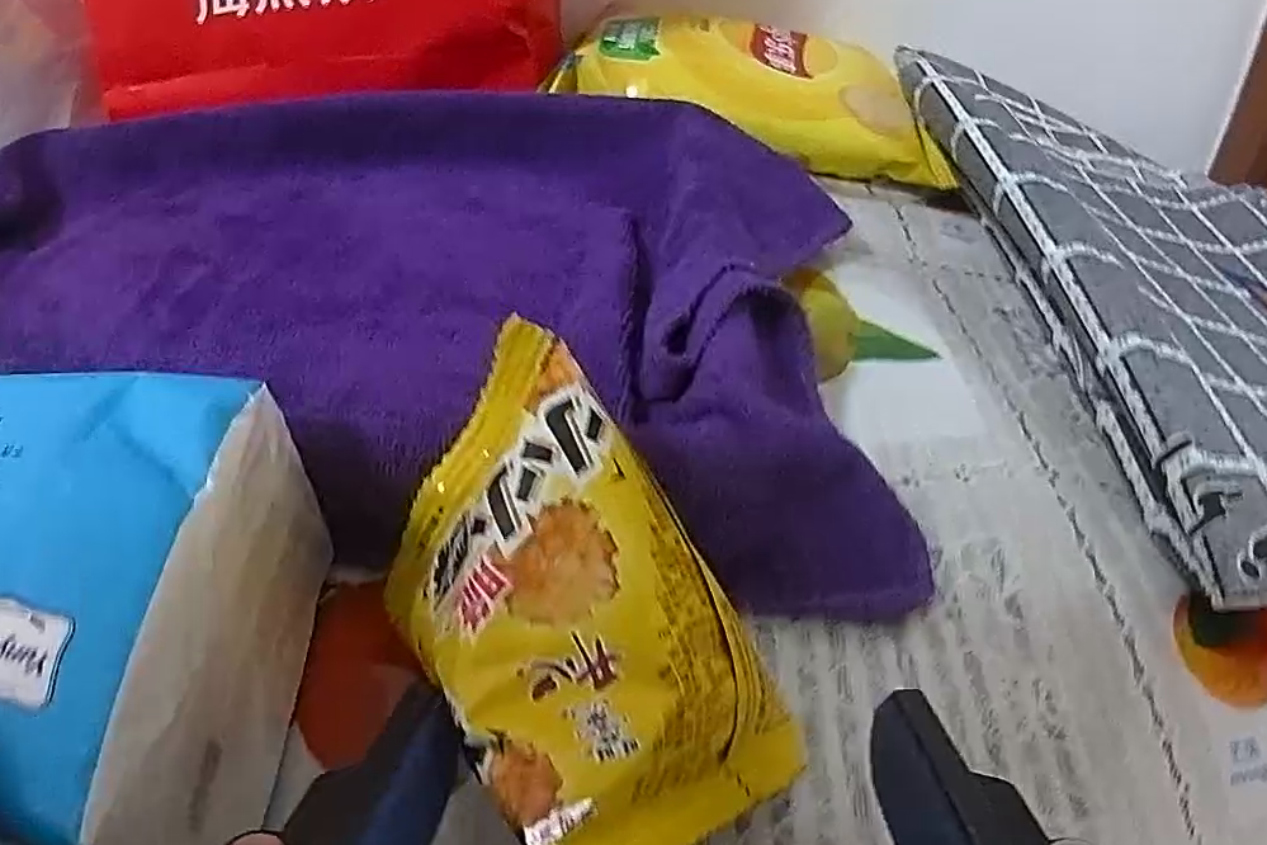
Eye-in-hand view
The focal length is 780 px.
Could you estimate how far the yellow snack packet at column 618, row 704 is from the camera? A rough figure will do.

Estimated at 98 mm.

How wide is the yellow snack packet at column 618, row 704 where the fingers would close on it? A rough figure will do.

41 mm wide.

